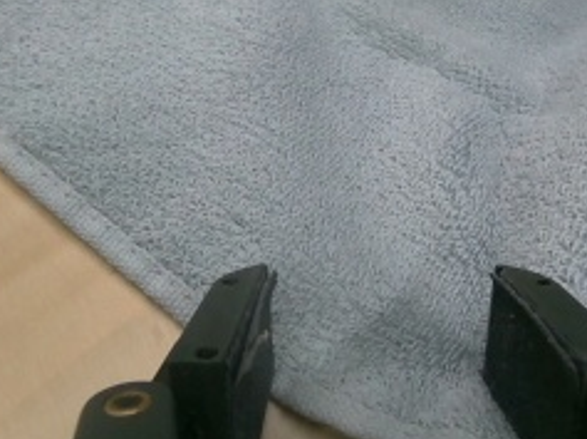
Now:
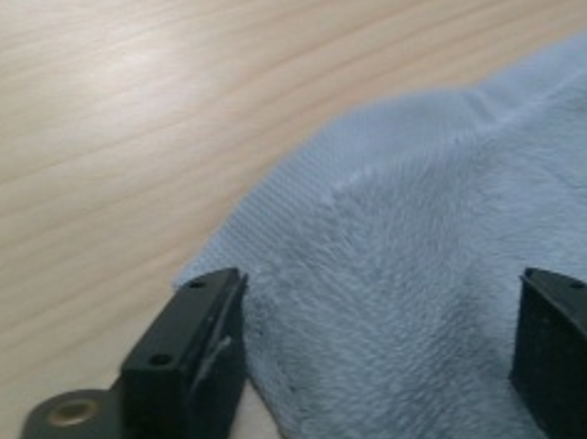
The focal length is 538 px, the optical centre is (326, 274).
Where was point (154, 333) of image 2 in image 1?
on the gripper
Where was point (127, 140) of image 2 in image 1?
out of view
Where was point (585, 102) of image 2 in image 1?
out of view
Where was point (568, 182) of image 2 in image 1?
out of view
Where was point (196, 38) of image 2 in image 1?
out of view
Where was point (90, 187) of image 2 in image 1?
out of view
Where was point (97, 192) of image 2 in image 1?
out of view
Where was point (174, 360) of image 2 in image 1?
on the gripper
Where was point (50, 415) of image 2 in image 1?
on the gripper
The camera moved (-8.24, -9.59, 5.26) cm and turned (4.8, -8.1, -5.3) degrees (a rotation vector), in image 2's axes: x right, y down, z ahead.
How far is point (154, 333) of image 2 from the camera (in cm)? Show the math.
Same point in image 1: it moves with the camera, so can't triangulate
Estimated depth ≈ 7.6 cm
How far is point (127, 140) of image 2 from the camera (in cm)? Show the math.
Same point in image 1: out of view, so can't triangulate
Estimated depth ≈ 14.1 cm
